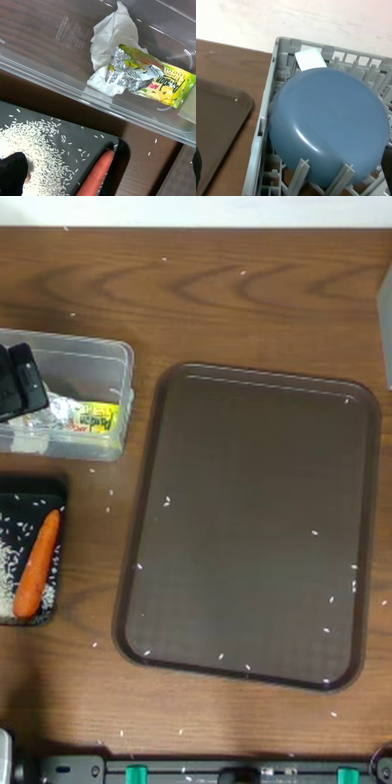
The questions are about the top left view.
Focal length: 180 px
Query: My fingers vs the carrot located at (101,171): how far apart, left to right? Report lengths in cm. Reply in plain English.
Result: Relative to the jaws, the side-to-side position of the carrot located at (101,171) is 1.4 centimetres to the left.
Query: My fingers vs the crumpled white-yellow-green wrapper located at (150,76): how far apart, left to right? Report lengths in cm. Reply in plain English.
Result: Relative to the jaws, the side-to-side position of the crumpled white-yellow-green wrapper located at (150,76) is 4.1 centimetres to the right.
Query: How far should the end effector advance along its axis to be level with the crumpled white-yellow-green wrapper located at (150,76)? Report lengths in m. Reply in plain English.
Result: The approach-axis offset between the TCP and the crumpled white-yellow-green wrapper located at (150,76) is 0.102 metres.
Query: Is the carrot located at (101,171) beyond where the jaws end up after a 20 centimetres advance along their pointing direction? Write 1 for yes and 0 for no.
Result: 0
